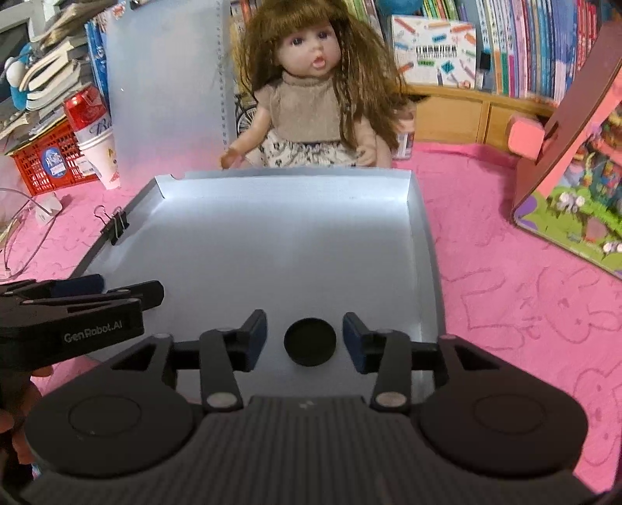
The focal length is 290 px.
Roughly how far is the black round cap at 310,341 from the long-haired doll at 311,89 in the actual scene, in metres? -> 0.253 m.
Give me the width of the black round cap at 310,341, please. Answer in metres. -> 0.034 m.
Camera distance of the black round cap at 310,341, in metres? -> 0.180 m.
